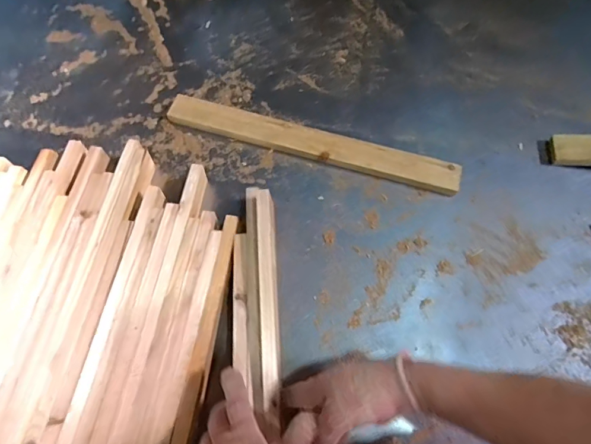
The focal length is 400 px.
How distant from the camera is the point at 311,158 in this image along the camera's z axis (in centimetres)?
66.8

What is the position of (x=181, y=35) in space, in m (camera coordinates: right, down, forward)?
(-0.228, -0.374, 0.804)

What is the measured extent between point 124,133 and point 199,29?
0.900 feet

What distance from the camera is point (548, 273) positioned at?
1.992ft

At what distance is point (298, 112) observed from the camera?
2.381 feet

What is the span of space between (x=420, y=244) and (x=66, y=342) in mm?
511

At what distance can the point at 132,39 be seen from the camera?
2.639 ft

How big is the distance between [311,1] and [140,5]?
0.36 m

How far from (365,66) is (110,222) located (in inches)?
21.17

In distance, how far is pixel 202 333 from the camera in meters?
0.52

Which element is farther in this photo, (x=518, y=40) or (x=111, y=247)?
(x=518, y=40)

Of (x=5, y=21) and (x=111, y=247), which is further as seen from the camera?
(x=5, y=21)

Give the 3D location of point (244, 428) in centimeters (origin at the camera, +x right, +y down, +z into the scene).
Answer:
(-5.1, 20.6, 40.0)

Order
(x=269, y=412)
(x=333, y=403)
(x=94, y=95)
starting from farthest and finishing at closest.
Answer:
(x=94, y=95)
(x=269, y=412)
(x=333, y=403)

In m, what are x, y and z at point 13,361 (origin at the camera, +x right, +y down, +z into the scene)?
(-0.352, 0.174, 0.501)

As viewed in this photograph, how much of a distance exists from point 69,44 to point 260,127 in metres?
0.46

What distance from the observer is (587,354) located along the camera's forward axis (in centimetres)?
55.3

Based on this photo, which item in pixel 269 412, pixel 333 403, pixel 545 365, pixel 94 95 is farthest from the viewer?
pixel 94 95

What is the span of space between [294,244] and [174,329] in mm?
209

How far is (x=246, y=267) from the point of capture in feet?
1.79

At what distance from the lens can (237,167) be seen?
673mm

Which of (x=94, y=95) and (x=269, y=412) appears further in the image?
(x=94, y=95)

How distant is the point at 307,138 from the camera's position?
0.68 m
